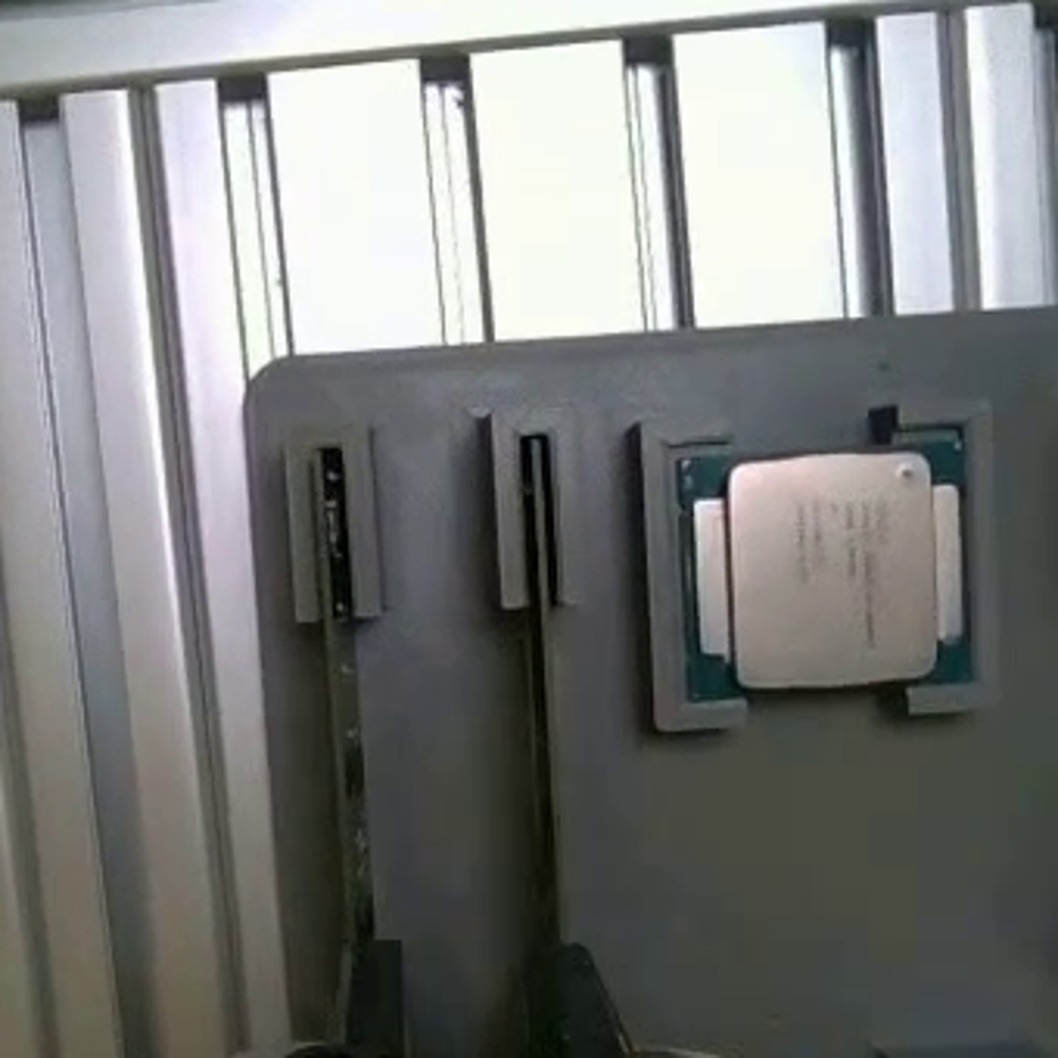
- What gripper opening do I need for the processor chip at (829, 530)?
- 3.8cm.
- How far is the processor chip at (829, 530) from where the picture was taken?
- 22.2cm.
